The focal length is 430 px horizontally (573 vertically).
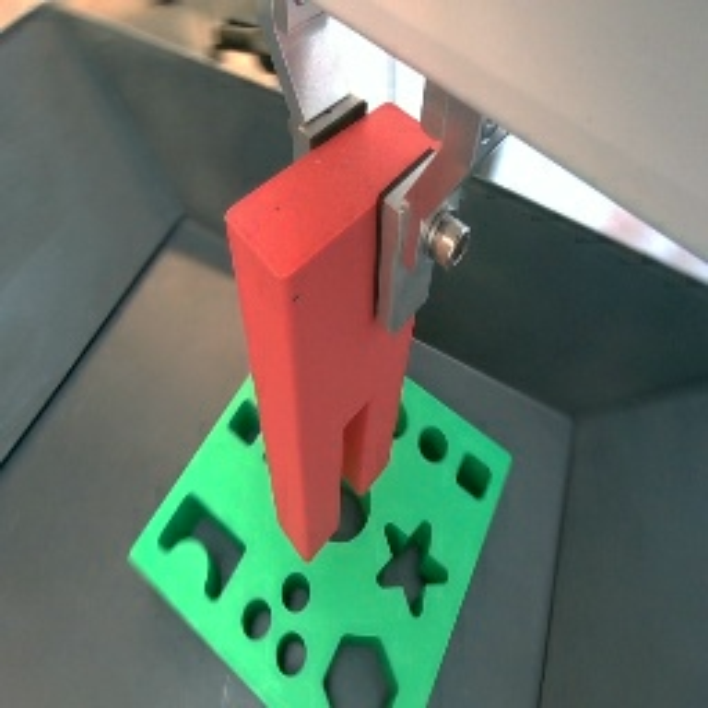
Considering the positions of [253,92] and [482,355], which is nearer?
[253,92]

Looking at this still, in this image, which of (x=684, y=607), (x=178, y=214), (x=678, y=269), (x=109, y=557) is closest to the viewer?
(x=684, y=607)

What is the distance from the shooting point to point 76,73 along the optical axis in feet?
1.558

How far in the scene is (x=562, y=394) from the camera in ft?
1.465

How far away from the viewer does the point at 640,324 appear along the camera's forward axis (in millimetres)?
379

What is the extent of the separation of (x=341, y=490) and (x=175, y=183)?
1.136 ft

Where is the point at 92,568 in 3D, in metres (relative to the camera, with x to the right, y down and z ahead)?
(-0.220, 0.140, 0.372)

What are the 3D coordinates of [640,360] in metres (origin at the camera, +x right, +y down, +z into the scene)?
(0.271, 0.005, 0.394)

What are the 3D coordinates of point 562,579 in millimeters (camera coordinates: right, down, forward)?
(192, 150, 379)

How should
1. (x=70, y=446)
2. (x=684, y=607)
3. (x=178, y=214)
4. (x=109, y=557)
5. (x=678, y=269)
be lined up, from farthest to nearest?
(x=178, y=214), (x=70, y=446), (x=109, y=557), (x=678, y=269), (x=684, y=607)

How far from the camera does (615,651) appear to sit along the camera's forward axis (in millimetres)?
325

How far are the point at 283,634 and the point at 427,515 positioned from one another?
5.19 inches

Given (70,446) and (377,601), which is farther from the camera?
(70,446)

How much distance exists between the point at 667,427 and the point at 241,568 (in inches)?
14.86

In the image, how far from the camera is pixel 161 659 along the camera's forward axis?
34.7cm

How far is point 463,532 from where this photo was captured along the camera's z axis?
351mm

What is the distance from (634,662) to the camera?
12.35 inches

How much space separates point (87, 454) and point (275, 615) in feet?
0.754

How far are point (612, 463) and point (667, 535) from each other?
0.228ft

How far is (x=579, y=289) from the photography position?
388mm

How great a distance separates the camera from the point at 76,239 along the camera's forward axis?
458mm

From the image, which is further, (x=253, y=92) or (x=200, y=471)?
(x=253, y=92)

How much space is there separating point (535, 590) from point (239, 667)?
0.842ft
